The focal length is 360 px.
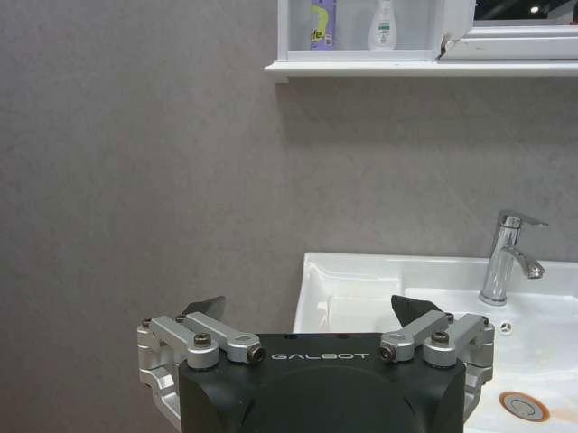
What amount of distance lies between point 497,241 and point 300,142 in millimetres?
440

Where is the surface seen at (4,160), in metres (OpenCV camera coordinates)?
(-0.677, -0.145, 0.833)

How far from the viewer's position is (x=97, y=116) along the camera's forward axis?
0.79 meters

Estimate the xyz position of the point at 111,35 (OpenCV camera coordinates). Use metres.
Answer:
(-0.379, -0.393, 0.744)

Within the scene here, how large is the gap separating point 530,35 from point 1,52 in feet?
3.43

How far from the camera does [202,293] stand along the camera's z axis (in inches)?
32.98

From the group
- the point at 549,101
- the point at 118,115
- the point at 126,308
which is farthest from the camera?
the point at 126,308

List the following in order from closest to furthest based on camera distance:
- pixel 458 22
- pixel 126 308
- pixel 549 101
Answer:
pixel 458 22 < pixel 549 101 < pixel 126 308

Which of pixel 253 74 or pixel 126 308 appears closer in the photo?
pixel 253 74

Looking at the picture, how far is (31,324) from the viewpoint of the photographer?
94.2 cm

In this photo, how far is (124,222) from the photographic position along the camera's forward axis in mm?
846

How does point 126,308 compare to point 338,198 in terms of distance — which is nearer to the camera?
point 338,198

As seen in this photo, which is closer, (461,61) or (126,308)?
(461,61)

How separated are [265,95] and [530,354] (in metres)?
0.73

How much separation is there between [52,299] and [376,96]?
3.075ft

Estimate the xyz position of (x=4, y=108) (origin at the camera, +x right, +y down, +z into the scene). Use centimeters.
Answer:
(-65.2, -25.7, 80.3)

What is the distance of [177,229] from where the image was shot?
33.01 inches

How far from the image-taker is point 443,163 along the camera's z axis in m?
0.74

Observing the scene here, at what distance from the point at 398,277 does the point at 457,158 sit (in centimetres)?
27.9

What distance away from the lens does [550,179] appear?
0.73m

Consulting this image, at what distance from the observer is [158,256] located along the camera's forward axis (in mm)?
860

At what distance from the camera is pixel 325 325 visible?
67.2 centimetres

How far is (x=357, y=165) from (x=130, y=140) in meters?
0.51
